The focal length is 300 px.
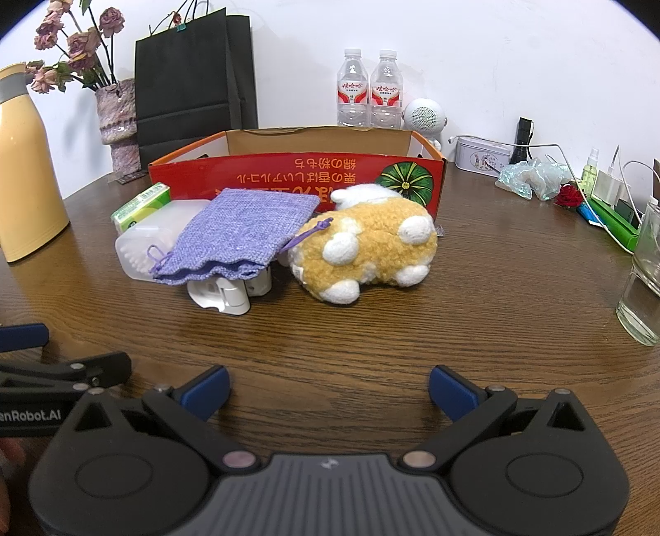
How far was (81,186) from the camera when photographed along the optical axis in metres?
0.703

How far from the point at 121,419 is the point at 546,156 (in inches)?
29.48

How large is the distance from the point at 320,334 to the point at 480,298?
120 millimetres

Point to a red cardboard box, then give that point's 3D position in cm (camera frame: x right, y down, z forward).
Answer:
[297,173], at (-2.6, -10.7, 25.7)

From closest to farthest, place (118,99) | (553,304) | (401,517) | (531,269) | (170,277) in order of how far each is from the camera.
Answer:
(401,517), (170,277), (553,304), (531,269), (118,99)

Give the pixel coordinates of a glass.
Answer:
(643, 288)

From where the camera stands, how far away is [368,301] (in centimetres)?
20.3

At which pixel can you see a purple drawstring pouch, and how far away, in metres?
(243,235), 0.187 metres

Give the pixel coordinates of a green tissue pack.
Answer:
[142, 205]

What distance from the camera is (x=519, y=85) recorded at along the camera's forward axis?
418mm

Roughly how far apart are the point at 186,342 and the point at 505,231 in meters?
0.326

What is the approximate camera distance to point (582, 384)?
137 mm

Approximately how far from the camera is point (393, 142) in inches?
16.26

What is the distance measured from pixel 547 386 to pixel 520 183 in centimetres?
39.1

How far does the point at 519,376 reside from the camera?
0.149m

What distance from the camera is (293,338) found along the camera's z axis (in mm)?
178

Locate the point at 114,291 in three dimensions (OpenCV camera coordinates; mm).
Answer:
(-178, -3, 215)

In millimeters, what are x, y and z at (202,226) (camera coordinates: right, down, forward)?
(-87, -48, 199)

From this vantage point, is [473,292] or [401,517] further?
[473,292]

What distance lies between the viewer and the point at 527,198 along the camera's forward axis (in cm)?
39.4

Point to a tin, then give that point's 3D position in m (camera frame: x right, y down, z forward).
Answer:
(482, 154), at (0.286, -0.258, 0.472)

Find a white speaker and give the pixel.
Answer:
(425, 115)

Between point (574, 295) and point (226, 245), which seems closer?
point (226, 245)
